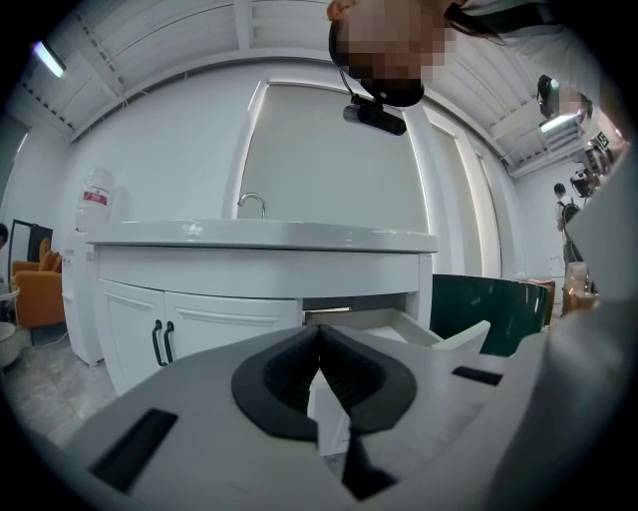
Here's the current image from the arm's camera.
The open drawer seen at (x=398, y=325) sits 356 mm from the camera.
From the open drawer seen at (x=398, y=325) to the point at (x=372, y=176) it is 1087 mm.
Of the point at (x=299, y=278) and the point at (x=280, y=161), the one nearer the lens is the point at (x=299, y=278).
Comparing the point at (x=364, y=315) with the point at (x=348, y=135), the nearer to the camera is the point at (x=364, y=315).
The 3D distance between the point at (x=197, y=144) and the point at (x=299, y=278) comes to 1169 mm.
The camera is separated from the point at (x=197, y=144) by 703 mm.
